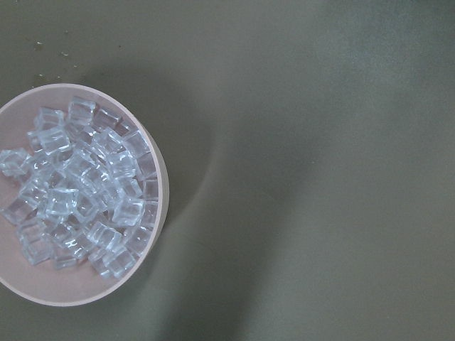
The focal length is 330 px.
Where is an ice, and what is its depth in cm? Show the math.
Location: (135, 142)
Edge pixels: (129, 132), (141, 155)
Apparent span = √((141 - 129)² + (155 - 132)²) = 26 px
Real span ≈ 2.5 cm
Depth = focal length × real span / apparent span = 330 × 2.5 / 26 = 31.7 cm
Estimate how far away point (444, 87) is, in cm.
32.6
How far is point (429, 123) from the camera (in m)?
0.33
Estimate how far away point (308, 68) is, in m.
0.35
